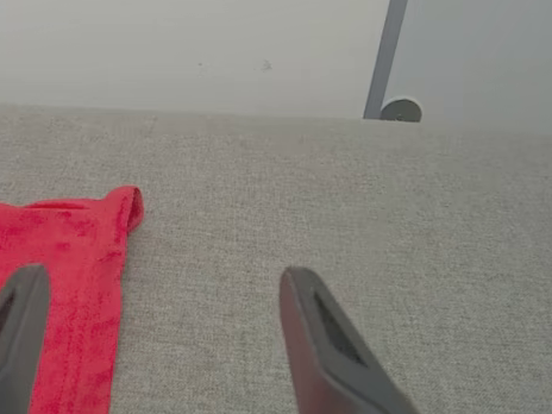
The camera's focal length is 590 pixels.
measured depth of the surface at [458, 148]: 14.9 in
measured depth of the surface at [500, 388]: 9.3 in
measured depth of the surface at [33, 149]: 12.6 in
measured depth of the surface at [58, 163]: 12.1 in
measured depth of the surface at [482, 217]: 12.6 in
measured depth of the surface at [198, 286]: 9.8 in
